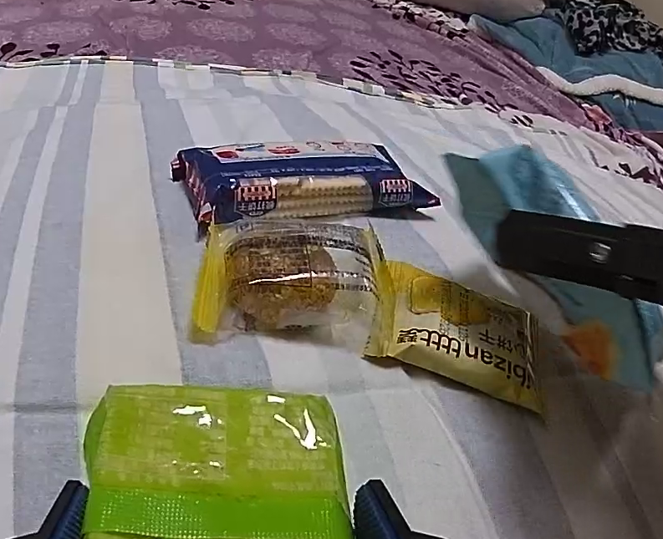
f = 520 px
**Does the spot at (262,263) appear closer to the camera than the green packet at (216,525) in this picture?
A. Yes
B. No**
B

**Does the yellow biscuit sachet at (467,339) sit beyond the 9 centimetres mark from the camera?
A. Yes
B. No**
A

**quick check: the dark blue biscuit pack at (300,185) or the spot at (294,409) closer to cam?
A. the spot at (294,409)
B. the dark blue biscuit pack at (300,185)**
A

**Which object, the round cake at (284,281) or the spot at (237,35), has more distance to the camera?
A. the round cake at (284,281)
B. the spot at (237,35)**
B

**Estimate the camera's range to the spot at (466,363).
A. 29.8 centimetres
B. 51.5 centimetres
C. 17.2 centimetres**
C

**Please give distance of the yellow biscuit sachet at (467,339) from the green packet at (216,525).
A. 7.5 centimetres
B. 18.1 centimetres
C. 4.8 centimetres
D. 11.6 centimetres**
D

